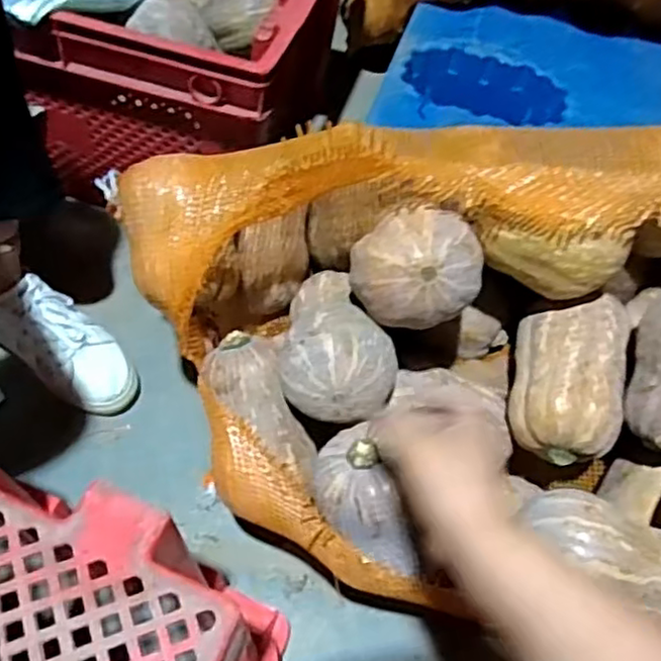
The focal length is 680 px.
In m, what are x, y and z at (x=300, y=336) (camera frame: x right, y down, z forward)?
(-0.025, 0.005, 0.563)

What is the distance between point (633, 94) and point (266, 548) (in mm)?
882

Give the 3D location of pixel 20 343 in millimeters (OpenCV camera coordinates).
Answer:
(-358, 15, 764)

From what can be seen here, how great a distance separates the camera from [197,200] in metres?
0.585

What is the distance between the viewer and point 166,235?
1.908 feet

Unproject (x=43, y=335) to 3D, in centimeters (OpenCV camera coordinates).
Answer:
(-33.0, 0.5, 76.4)

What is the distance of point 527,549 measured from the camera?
1.192 ft

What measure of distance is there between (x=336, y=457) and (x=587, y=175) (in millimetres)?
309

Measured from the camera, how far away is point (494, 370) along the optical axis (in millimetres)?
726

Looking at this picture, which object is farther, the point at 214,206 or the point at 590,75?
the point at 590,75

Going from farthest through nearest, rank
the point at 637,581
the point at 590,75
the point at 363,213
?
the point at 590,75, the point at 363,213, the point at 637,581

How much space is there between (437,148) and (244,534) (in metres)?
0.450

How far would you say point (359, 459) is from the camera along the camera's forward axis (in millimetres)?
538

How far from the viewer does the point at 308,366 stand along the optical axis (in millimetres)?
552

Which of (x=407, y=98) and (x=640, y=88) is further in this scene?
(x=640, y=88)

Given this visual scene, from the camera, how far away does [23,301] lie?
0.755 meters

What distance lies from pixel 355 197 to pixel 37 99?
1.435ft

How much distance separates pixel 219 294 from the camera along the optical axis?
2.014ft

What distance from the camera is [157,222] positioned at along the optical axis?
0.582 meters

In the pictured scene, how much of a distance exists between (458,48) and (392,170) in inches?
25.37

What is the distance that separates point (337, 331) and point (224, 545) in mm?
313

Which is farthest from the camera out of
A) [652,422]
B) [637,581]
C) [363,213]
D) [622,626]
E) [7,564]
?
[363,213]
